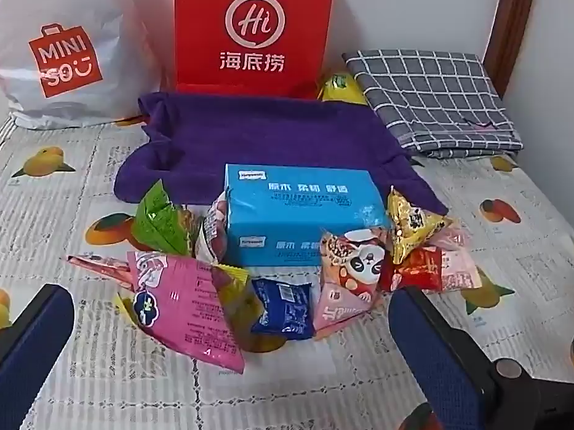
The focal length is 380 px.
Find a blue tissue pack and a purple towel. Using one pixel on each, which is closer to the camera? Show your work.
Blue tissue pack: at (281, 209), depth ≈ 33.0 cm
Purple towel: at (199, 134), depth ≈ 52.8 cm
Comparison: 33.0 < 52.8
Closer to the camera: blue tissue pack
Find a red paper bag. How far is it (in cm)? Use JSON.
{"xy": [250, 0], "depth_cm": 48.0}
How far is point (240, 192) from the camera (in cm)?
34.4
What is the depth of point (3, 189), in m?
0.41
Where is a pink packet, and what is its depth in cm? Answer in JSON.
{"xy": [175, 304], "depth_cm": 24.5}
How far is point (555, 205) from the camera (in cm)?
55.8
